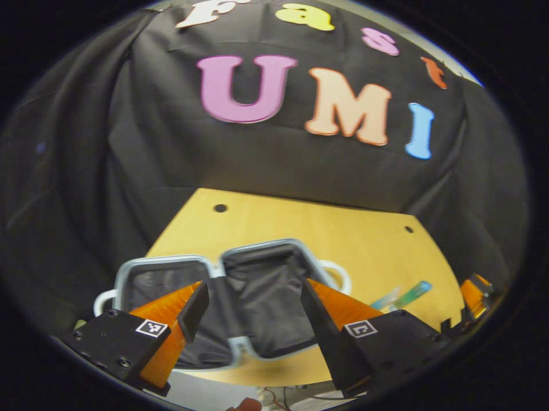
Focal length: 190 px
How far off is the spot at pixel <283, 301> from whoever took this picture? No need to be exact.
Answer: The distance between the lens and the spot at pixel <283, 301> is 14 inches.
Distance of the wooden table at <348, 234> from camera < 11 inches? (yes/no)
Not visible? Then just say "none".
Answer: No.
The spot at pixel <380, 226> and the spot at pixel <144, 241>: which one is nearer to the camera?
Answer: Comparing the spot at pixel <380, 226> with the spot at pixel <144, 241>, the nearer to the camera is the spot at pixel <380, 226>.
